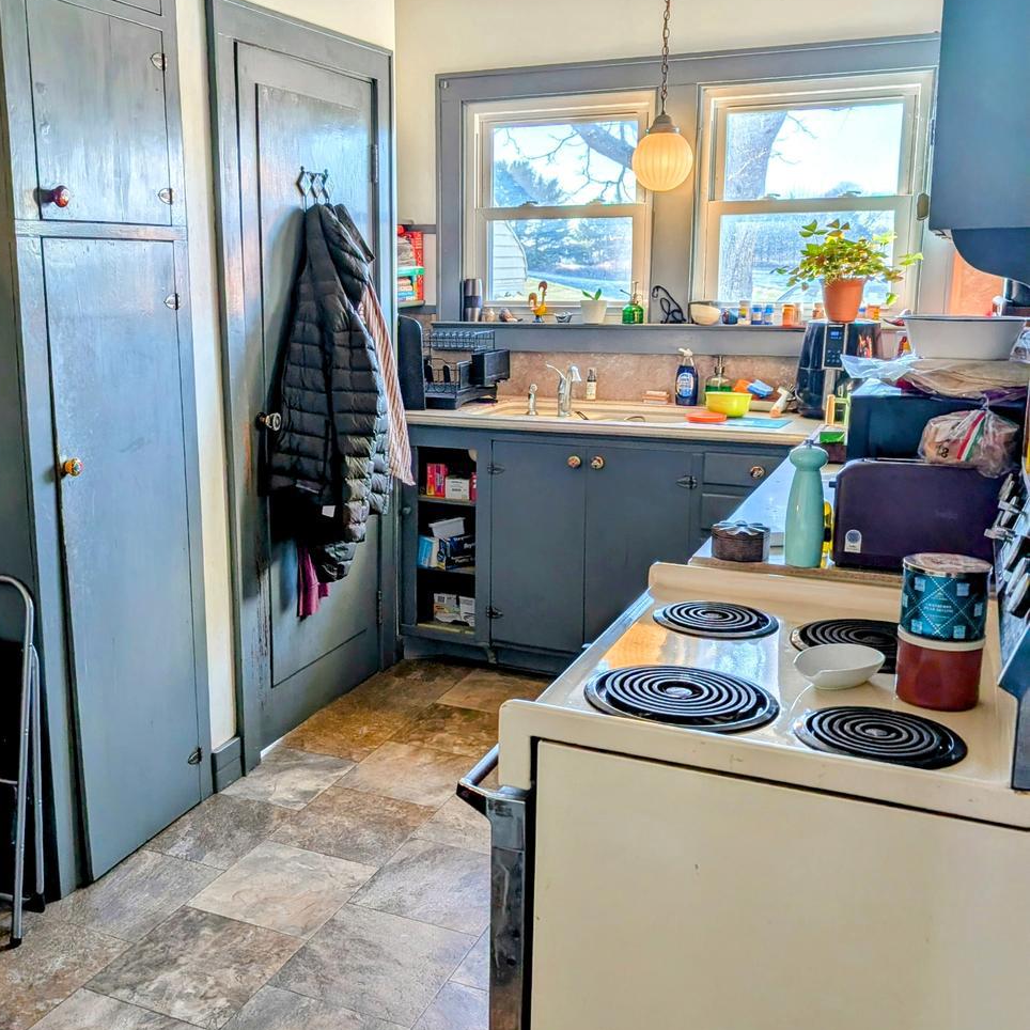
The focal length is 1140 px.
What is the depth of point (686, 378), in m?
4.114
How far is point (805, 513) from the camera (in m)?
1.891
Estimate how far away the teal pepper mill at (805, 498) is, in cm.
192.1
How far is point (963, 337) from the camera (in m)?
2.207
